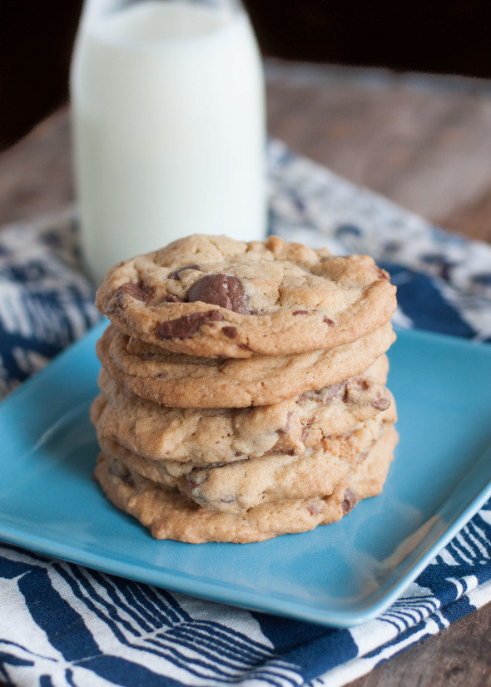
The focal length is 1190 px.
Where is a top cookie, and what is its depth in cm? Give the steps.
Location: (245, 297)
Edge pixels: (96, 297), (395, 302)
Size in pixels = √((395 - 96)² + (302 - 297)²) = 299 px
Actual size ≈ 8.0 cm
Depth = focal length × actual size / size in pixels = 1190 × 8.0 / 299 = 31.8 cm
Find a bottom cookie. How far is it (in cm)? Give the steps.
Location: (250, 522)
Edge pixels: (112, 502), (379, 492)
Size in pixels = √((379 - 112)² + (502 - 492)²) = 267 px
Actual size ≈ 7.3 cm
Depth = focal length × actual size / size in pixels = 1190 × 7.3 / 267 = 32.5 cm
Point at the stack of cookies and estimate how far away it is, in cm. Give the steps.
Location: (243, 387)
Edge pixels: (128, 512), (365, 258)
Size in pixels = √((365 - 128)² + (512 - 258)²) = 347 px
Actual size ≈ 9.4 cm
Depth = focal length × actual size / size in pixels = 1190 × 9.4 / 347 = 32.2 cm
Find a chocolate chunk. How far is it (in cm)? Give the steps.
Location: (186, 324)
Edge pixels: (156, 333), (221, 314)
Size in pixels = √((221 - 156)² + (333 - 314)²) = 68 px
Actual size ≈ 1.8 cm
Depth = focal length × actual size / size in pixels = 1190 × 1.8 / 68 = 31.5 cm
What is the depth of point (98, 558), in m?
0.31
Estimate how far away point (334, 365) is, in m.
0.31
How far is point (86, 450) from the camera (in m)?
0.37
